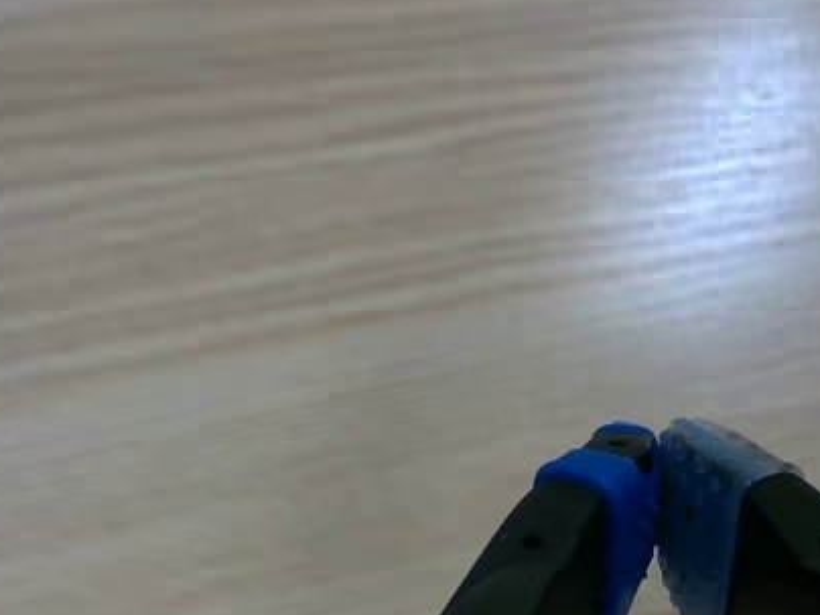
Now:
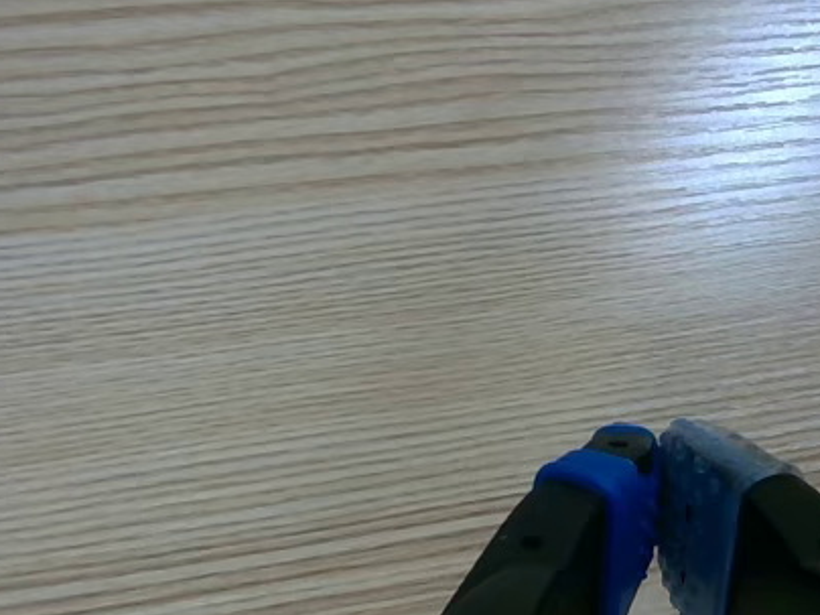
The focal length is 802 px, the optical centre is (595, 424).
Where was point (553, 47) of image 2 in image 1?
[440, 181]
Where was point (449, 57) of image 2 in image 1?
[330, 202]
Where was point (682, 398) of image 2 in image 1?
hidden
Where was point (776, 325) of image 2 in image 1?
hidden
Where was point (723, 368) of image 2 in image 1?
hidden
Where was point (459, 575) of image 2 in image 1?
out of view
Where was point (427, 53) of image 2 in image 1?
[306, 200]
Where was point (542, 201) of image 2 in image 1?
[440, 346]
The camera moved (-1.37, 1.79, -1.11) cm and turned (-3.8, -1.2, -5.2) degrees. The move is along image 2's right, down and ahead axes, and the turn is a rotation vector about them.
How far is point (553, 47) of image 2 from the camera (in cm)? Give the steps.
In image 1: (440, 181)
Lens distortion: small
Without the rotation = (440, 181) rotated by (3.8, 1.2, 5.2) degrees = (479, 110)
Shift in x = 479 − 553 = -74 px
Pixels from centre = 479 − 595 = -116 px
Depth = (focal length × move right − pixels from centre × move ahead) / shift = (802 × (-1.37) − (-116) × (-1.11)) / (-74) = (-1098.74 − 128.76) / (-74) = -1227.5 / (-74) = 16.6 cm
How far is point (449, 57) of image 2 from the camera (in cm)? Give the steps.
In image 1: (330, 202)
Lens distortion: small
Without the rotation = (330, 202) rotated by (3.8, 1.2, 5.2) degrees = (367, 122)
Shift in x = 367 − 449 = -82 px
Pixels from centre = 367 − 595 = -228 px
Depth = (focal length × move right − pixels from centre × move ahead) / shift = (802 × (-1.37) − (-228) × (-1.11)) / (-82) = (-1098.74 − 253.08) / (-82) = -1351.82 / (-82) = 16.5 cm
